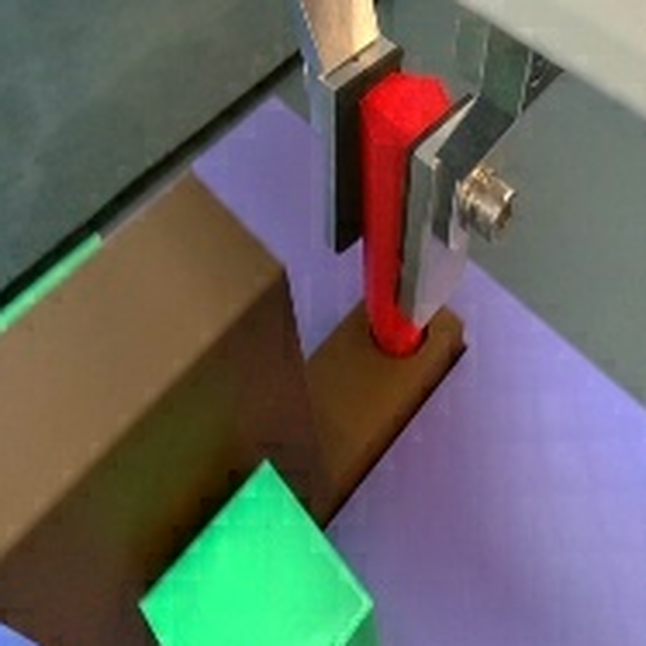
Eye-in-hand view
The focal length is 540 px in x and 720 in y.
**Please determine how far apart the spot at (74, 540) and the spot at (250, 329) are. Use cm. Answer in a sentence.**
A straight line from the spot at (74, 540) to the spot at (250, 329) would be 3.8 centimetres long.

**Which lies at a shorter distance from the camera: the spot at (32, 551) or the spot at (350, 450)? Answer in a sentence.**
Between the spot at (32, 551) and the spot at (350, 450), the one closer to the camera is the spot at (32, 551).

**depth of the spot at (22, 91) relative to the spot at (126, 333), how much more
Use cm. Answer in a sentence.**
From the viewpoint, the spot at (22, 91) is farther than the spot at (126, 333) by approximately 19.4 centimetres.

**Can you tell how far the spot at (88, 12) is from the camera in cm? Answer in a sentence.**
In this image, the depth of the spot at (88, 12) is roughly 30.0 centimetres.

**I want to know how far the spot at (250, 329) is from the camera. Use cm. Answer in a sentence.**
From the lens, the spot at (250, 329) is about 9.6 centimetres away.

